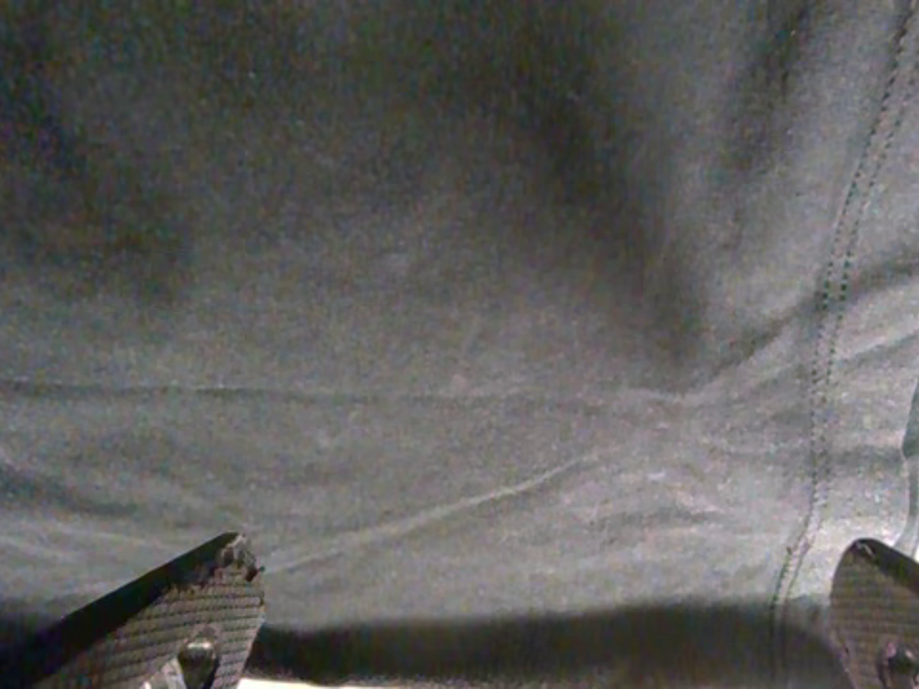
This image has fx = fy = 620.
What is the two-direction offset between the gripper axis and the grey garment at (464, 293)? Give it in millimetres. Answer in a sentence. Aligning the claw with the grey garment at (464, 293) in the gripper frame takes 16 mm left and 29 mm up.
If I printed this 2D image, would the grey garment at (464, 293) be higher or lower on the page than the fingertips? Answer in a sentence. The grey garment at (464, 293) is higher in the 2D image.
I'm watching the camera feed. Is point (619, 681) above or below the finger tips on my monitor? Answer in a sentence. In the photo, point (619, 681) is below the finger tips.
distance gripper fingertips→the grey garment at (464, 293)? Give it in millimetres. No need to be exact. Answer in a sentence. The straight-line distance between the gripper tips and the grey garment at (464, 293) is 54 mm.
